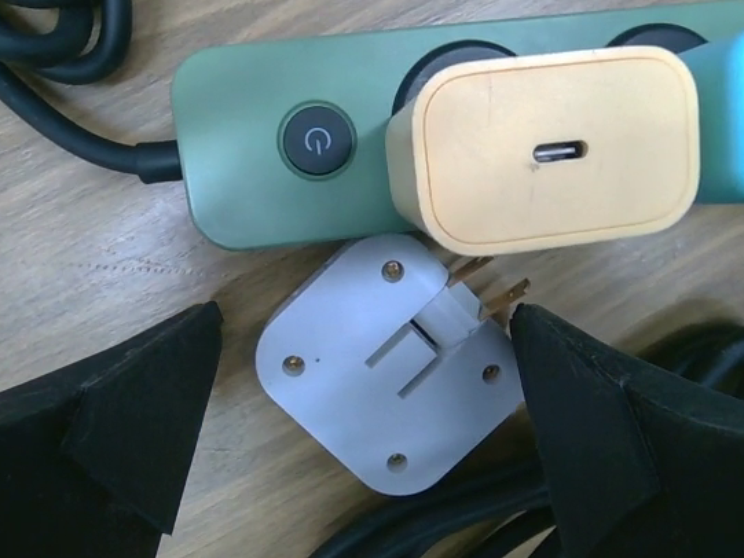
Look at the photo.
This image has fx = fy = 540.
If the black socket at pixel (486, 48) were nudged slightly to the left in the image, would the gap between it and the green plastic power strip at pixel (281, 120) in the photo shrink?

Yes

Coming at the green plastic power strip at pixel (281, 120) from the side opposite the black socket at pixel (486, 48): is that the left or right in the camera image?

Left

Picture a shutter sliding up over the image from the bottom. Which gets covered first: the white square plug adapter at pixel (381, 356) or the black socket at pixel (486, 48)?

The white square plug adapter

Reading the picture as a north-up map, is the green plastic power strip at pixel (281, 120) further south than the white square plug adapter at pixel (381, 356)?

No

